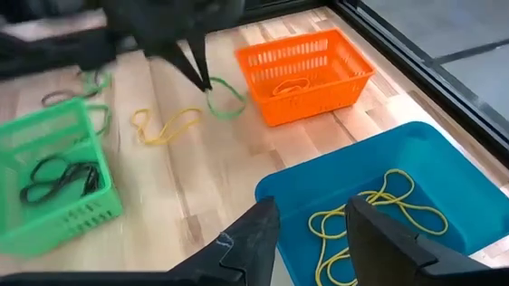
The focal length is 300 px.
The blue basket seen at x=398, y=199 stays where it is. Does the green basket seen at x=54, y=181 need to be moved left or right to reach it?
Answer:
right
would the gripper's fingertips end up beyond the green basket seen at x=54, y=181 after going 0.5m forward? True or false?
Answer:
True.
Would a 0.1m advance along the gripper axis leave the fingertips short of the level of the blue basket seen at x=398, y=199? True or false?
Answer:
True.
